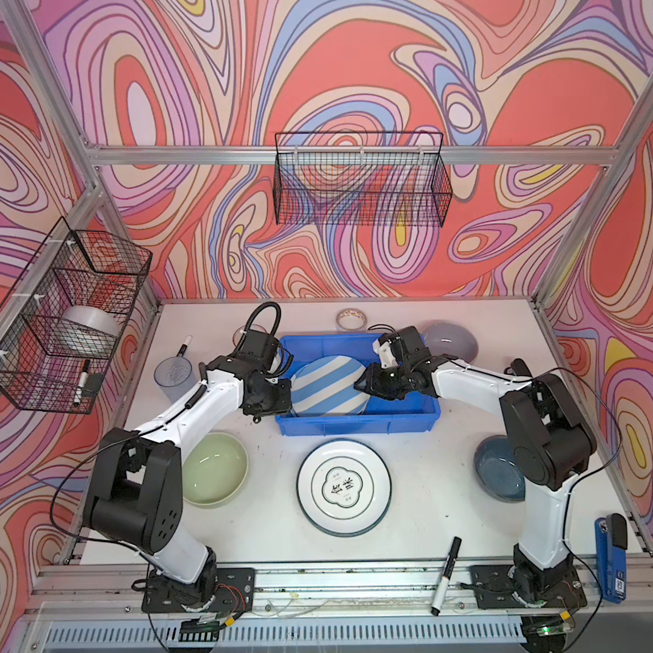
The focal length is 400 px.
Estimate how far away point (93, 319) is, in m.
0.75
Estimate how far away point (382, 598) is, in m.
0.74
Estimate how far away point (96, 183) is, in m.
0.95
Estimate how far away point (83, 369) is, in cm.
75.6
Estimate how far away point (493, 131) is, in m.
0.92
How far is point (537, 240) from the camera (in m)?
1.15
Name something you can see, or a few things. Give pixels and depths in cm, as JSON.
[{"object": "white tape roll", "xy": [80, 328], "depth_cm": 70.6}]
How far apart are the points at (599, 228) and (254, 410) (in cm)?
96.4
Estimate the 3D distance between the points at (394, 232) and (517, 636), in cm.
92.5
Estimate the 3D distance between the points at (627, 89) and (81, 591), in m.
1.48
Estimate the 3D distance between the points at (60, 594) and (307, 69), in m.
1.12
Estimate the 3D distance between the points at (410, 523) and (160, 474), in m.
0.56
